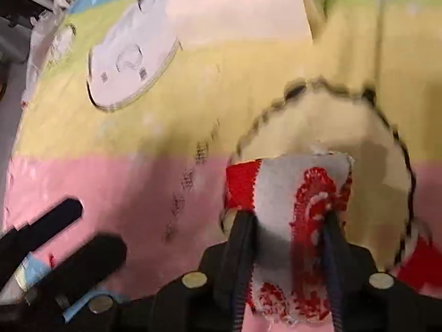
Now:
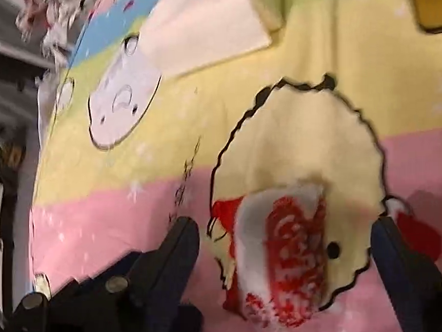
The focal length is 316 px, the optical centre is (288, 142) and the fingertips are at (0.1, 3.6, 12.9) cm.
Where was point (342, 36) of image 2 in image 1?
[385, 48]
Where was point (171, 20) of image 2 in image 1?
out of view
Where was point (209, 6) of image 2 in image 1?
out of view
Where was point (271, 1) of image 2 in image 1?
out of view
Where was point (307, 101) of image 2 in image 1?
[343, 108]
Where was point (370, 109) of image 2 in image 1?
[405, 130]
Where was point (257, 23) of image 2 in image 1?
[301, 14]
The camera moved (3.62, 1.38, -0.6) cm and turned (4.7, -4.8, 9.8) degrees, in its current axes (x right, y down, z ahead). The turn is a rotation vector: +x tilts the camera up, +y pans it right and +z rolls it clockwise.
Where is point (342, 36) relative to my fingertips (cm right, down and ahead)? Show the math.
In image 1: (385, 48)
Lens distortion: large, but it has little effect on this depth
Corrected for the turn = (385, 48) rotated by (-4.7, 4.8, -9.8) degrees = (397, 56)
Shift in x = 397 - 342 = 55 px
Pixels from centre = 397 - 288 = 109 px
Depth = (focal length · move right - pixels from centre · move ahead) / shift = (316 · 3.62 - 109 · (-0.6)) / 55 = (1143.92 - (-65.4)) / 55 = 1209.32 / 55 = 22.0 cm
Right of the camera ≈ 3.9 cm
Down from the camera ≈ -7.8 cm
Offset = (right, down, depth) - fingertips = (3.9, -7.8, 22.0) - (0.1, 3.6, 12.9) = (3.8, -11.4, 9.1) cm
Would closing now pinch that exact spot? no
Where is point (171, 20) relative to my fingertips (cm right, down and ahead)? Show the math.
In image 1: out of view, so can't triangulate
Depth ≈ 23.7 cm
Right of the camera ≈ -9.8 cm
Down from the camera ≈ -10.2 cm
Offset = (right, down, depth) - fingertips = (-9.8, -10.2, 23.7) - (0.1, 3.6, 12.9) = (-9.9, -13.8, 10.8) cm
Would closing now pinch that exact spot? no
